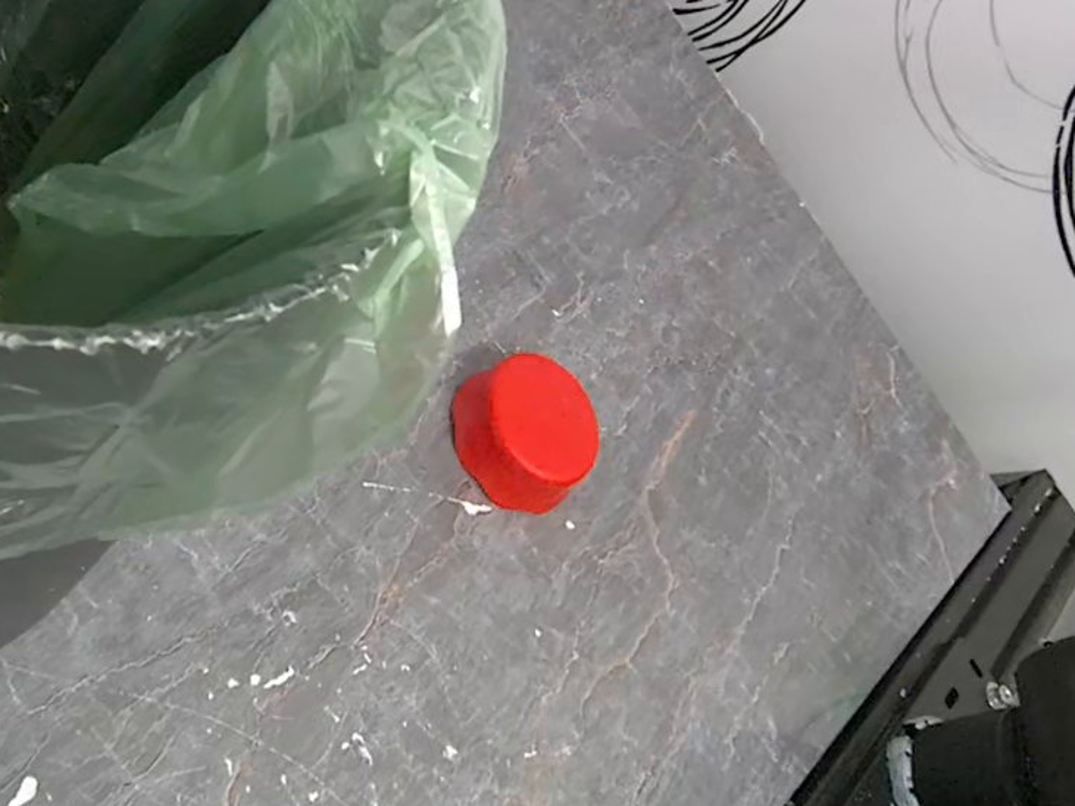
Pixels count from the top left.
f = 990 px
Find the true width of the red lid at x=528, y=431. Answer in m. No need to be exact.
~0.07 metres.

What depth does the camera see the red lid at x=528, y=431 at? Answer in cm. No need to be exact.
~47 centimetres.

